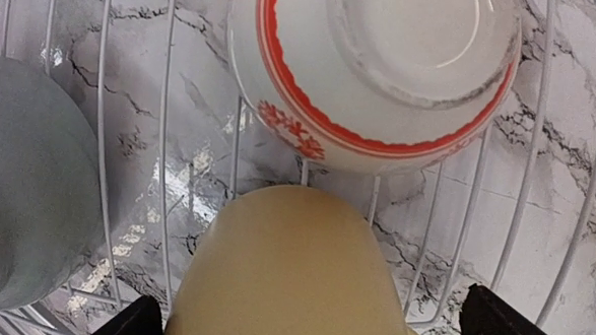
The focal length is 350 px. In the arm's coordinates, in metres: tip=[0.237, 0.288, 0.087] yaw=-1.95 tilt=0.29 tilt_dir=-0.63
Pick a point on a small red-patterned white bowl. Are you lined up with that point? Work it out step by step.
Small red-patterned white bowl: pixel (374, 19)
Spot straight below the gripper: (297, 219)
Offset right in the image: about 0.015 m
Offset up in the image: about 0.080 m
Image right, in the arm's axes = (cos(yaw), sin(yaw)) = (cos(-1.95), sin(-1.95)) = (-0.370, -0.929)
Image up, in the arm's axes = (-sin(yaw), cos(yaw)) = (0.929, -0.370)
Move = offset right * image right + offset up * image up = 0.015 * (-0.370, -0.929) + 0.080 * (0.929, -0.370) = (0.069, -0.044) m
Goal = tip + move = (0.237, 0.288) + (0.069, -0.044) = (0.306, 0.244) m
Length of the move = sqrt(0.069^2 + (-0.044)^2) = 0.082 m
Lined up (within 0.02 m)? 0.082 >= 0.02, so no
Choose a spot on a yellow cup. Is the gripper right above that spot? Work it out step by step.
Yellow cup: pixel (286, 302)
Spot straight below the gripper: (297, 219)
Offset right in the image: about -0.006 m
Offset up in the image: about 0.014 m (measured in the arm's xy plane; from this camera angle, the point appears below the landing spot)
Image right, in the arm's axes = (cos(yaw), sin(yaw)) = (cos(-1.95), sin(-1.95)) = (-0.370, -0.929)
Image up, in the arm's axes = (-sin(yaw), cos(yaw)) = (0.929, -0.370)
Move = offset right * image right + offset up * image up = -0.006 * (-0.370, -0.929) + 0.014 * (0.929, -0.370) = (0.015, 0.000) m
Goal = tip + move = (0.237, 0.288) + (0.015, 0.000) = (0.252, 0.288) m
Length of the move = sqrt(0.015^2 + 0.000^2) = 0.015 m
Lined up (within 0.02 m)? 0.015 < 0.02, so yes
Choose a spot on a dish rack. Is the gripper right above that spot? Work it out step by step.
Dish rack: pixel (36, 319)
Spot straight below the gripper: (297, 219)
Offset right in the image: about -0.189 m
Offset up in the image: about -0.085 m
Image right, in the arm's axes = (cos(yaw), sin(yaw)) = (cos(-1.95), sin(-1.95)) = (-0.370, -0.929)
Image up, in the arm's axes = (-sin(yaw), cos(yaw)) = (0.929, -0.370)
Move = offset right * image right + offset up * image up = -0.189 * (-0.370, -0.929) + (-0.085) * (0.929, -0.370) = (-0.009, 0.207) m
Goal = tip + move = (0.237, 0.288) + (-0.009, 0.207) = (0.228, 0.495) m
Length of the move = sqrt((-0.009)^2 + 0.207^2) = 0.207 m
Lined up (within 0.02 m)? 0.207 >= 0.02, so no
